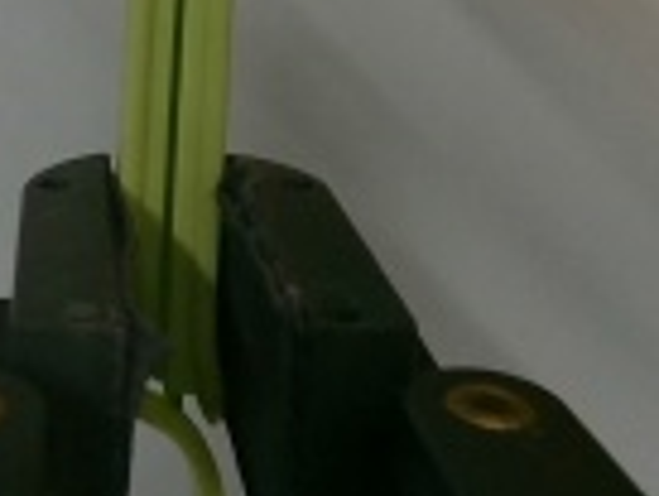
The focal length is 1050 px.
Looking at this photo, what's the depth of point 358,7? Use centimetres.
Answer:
16.5 centimetres.
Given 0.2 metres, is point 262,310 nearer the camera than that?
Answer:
Yes.
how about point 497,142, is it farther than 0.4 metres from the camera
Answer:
No.
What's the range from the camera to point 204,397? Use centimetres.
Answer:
9.1 centimetres.
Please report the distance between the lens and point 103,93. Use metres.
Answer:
0.153 metres.
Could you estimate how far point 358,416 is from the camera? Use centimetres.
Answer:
7.7 centimetres.
